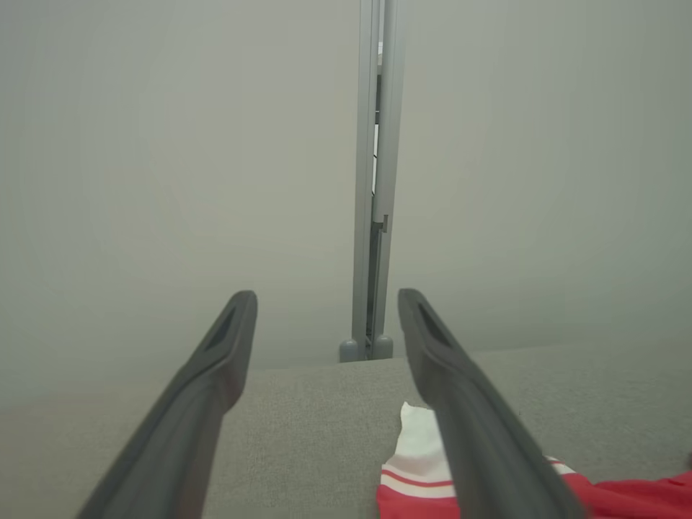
Please compute the straight-line distance between the surface at (115, 401) and the surface at (498, 232). In centimeters, please. Number only.
=> 69.2
Quick check: how far is the surface at (427, 65) from the surface at (310, 435) in centimeters? Number only.
=> 59.3
the depth at the surface at (427, 65) in centimeters? Number only.
=> 60.8
whats closer to the camera the surface at (310, 435) or the surface at (635, 109)
=> surface at (310, 435)
Now find how far the surface at (635, 109) is from the surface at (277, 205). In centimeters, please. Number only.
=> 69.4
depth check: the surface at (115, 401) beyond the surface at (277, 205)?
=> nope
